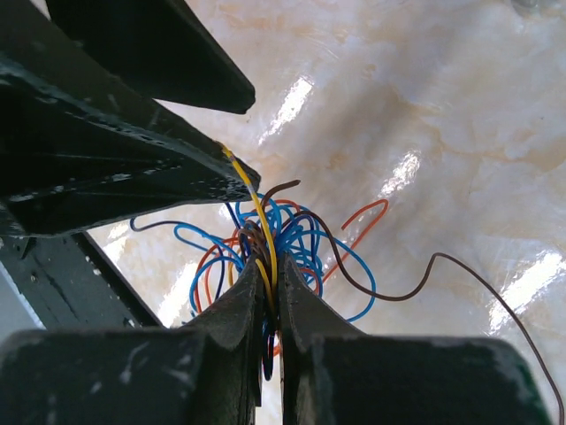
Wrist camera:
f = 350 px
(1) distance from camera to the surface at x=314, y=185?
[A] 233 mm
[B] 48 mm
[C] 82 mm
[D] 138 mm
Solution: [A]
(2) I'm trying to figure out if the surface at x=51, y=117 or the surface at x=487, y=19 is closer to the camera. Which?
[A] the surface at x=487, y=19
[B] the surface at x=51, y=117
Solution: [B]
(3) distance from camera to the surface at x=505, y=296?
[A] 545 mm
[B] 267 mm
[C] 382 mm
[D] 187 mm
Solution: [D]
